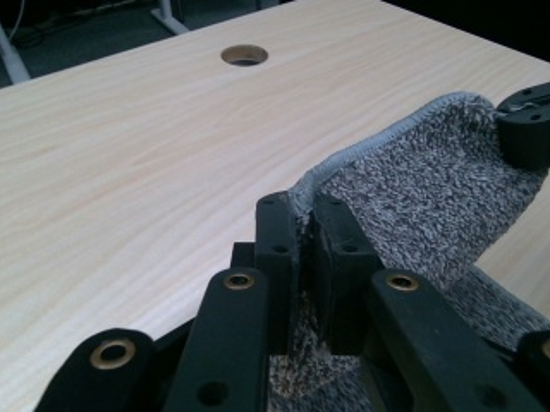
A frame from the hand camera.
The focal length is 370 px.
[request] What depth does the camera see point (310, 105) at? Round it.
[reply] 0.33 meters
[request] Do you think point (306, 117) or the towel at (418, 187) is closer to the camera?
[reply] The towel at (418, 187)
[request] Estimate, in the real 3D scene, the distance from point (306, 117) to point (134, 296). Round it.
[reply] 0.20 meters
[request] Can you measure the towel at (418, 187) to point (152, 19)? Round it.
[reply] 2.12 meters
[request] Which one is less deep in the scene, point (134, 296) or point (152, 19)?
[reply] Point (134, 296)
